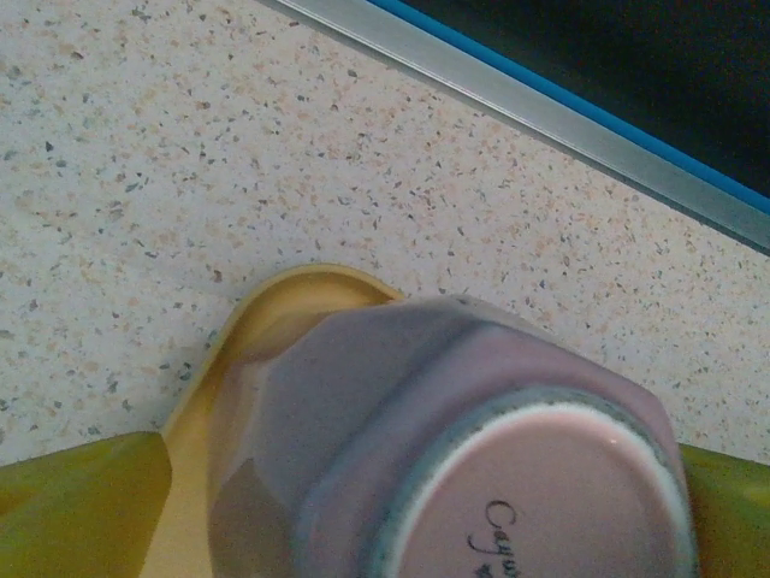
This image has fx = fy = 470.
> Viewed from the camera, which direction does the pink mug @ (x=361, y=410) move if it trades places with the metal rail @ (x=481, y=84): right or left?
right
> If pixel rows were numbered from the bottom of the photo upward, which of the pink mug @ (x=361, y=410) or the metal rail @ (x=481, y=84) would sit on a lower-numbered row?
the pink mug
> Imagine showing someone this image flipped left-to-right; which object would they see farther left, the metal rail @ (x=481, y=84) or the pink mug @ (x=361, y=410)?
the metal rail
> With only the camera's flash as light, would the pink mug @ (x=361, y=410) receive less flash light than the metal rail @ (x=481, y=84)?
no
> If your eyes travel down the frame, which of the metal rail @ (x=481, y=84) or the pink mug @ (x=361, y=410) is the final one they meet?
the pink mug
